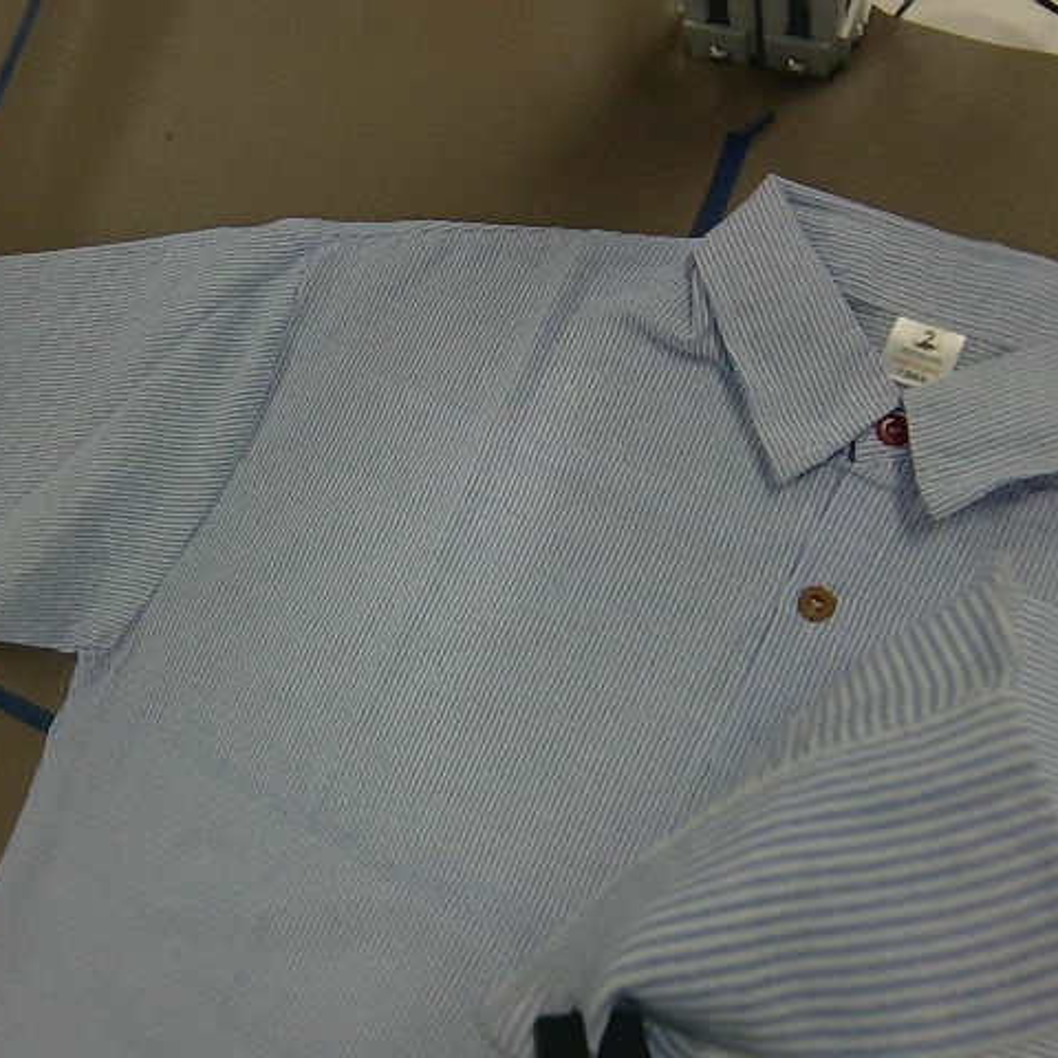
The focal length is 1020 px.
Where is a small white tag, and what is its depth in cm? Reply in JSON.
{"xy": [922, 351], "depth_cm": 38.5}
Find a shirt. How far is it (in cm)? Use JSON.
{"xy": [422, 530], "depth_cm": 42.9}
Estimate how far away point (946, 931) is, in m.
0.17
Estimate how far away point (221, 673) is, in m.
0.45
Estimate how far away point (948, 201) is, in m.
0.39
